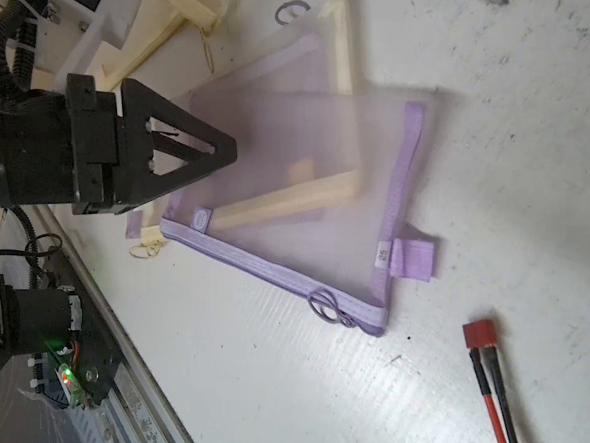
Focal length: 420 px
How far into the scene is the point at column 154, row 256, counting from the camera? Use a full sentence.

Relative to the camera, the point at column 154, row 256 sits at a depth of 0.384 meters.

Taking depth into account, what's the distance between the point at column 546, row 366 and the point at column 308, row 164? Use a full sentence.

The distance of the point at column 546, row 366 from the point at column 308, row 164 is about 0.165 meters.

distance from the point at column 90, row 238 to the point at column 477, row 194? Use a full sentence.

Taking depth into account, the point at column 90, row 238 and the point at column 477, row 194 are 0.424 meters apart.

